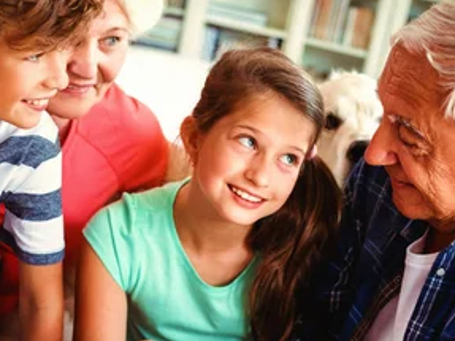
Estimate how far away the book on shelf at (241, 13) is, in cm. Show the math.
Endpoints: (207, 7), (268, 20)
Actual size ≈ 32.3 cm
Apparent size = √((268 - 207)² + (20 - 7)²) = 62 px
Focal length ≈ 890 px
Depth = focal length · actual size / apparent size = 890 · 32.3 / 62 = 463.7 cm
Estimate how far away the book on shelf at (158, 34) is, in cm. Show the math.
Endpoints: (136, 39), (177, 48)
Actual size ≈ 21.8 cm
Apparent size = √((177 - 136)² + (48 - 39)²) = 42 px
Depth = focal length · actual size / apparent size = 890 · 21.8 / 42 = 462.0 cm
